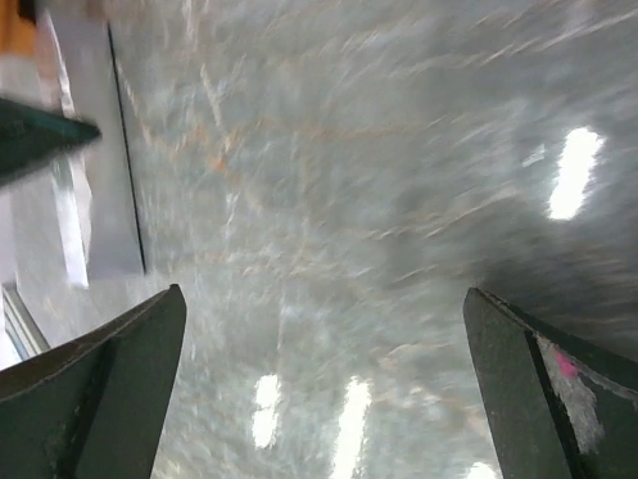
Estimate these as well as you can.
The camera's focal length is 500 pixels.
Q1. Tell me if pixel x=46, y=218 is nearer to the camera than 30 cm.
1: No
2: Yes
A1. 1

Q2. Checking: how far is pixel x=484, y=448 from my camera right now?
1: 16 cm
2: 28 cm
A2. 1

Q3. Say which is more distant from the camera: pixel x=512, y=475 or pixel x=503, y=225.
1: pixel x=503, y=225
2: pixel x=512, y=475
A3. 1

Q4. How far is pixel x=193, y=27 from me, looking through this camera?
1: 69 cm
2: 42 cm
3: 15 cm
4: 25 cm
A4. 4

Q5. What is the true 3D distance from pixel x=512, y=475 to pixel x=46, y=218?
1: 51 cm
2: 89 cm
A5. 1

